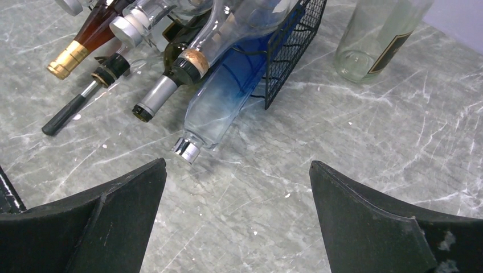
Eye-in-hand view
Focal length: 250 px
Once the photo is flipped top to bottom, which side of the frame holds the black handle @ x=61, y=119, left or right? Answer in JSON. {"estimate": "left"}
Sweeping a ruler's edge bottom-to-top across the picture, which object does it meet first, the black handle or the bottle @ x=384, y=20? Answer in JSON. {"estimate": "the black handle"}
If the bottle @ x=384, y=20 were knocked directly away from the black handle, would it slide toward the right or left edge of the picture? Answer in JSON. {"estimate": "right"}
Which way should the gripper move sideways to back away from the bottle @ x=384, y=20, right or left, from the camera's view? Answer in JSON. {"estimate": "left"}
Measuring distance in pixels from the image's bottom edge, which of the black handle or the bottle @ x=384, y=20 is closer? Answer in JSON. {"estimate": "the black handle"}
